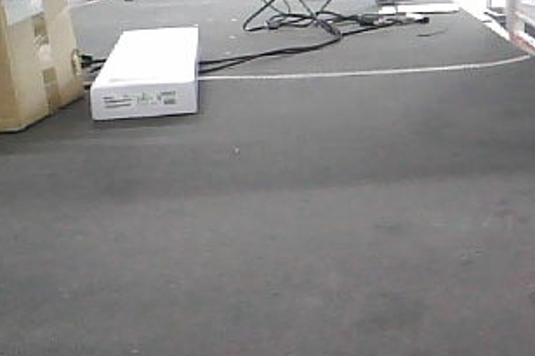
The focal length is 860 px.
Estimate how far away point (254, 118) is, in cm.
118.7
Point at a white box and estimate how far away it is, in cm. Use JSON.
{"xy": [148, 73], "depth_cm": 126.1}
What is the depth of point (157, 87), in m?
1.207
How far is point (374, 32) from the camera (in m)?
1.972
